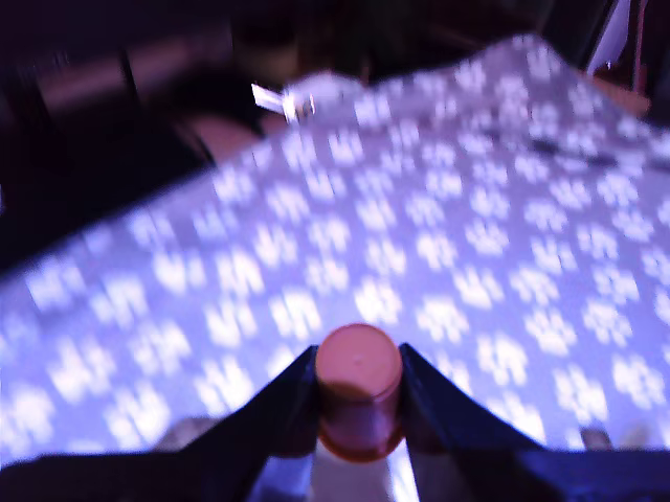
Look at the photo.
How far should the jaws open to grab the reddish-brown coffee capsule at pixel column 359, row 363? About 1.8 centimetres across.
Compute the real length of the reddish-brown coffee capsule at pixel column 359, row 363. Roughly 3.4 centimetres at its longest.
Quick one: depth of the reddish-brown coffee capsule at pixel column 359, row 363? About 10.6 centimetres.
